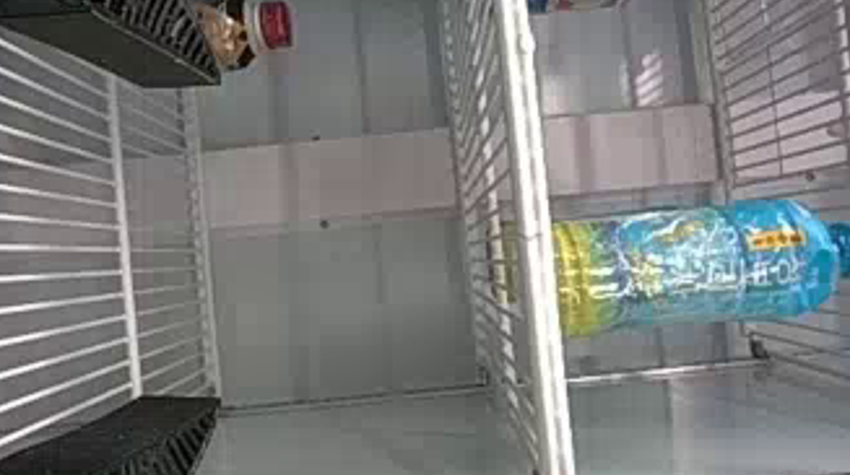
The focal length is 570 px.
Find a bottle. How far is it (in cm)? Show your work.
Position in the image: (739, 260)
Endpoints: (722, 208), (733, 320)
Apparent size = sqrt((733 - 722)^2 + (320 - 208)^2) = 113 px
Physical size ≈ 6.0 cm
Distance from the camera = focal length * physical size / apparent size = 570 * 6.0 / 113 = 30.3 cm
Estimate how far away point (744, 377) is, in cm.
52.2
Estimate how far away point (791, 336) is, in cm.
56.6
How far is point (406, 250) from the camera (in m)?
0.62
